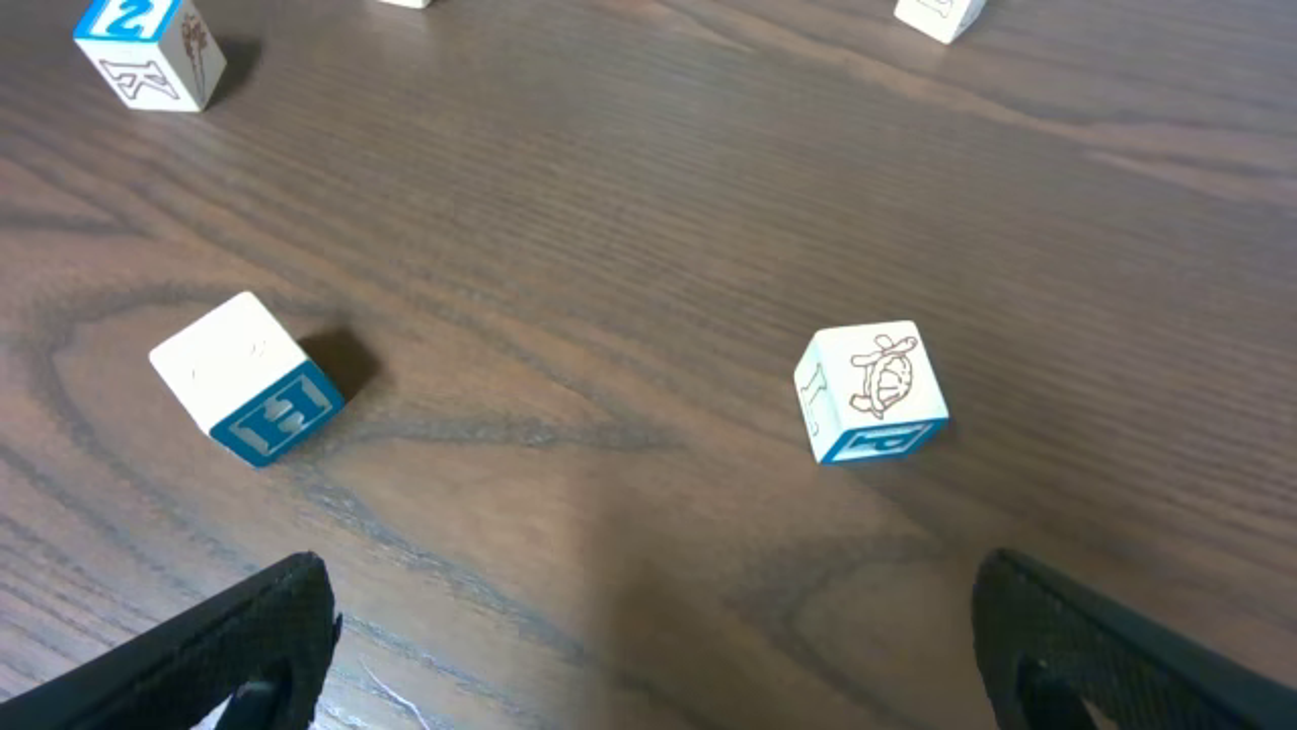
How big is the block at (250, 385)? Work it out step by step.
Physical size ≈ 4.1 cm
Edges: (199, 319), (294, 443)
Apparent size = sqrt((294 - 199)^2 + (443 - 319)^2) = 156 px
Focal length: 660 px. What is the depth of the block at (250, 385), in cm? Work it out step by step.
Distance from the camera = focal length * physical size / apparent size = 660 * 4.1 / 156 = 17.3 cm
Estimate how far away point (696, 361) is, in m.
0.209
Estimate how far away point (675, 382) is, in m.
0.205
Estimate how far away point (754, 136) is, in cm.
25.5
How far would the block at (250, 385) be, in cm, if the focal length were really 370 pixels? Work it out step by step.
Distance from the camera = focal length * physical size / apparent size = 370 * 4.1 / 156 = 9.7 cm
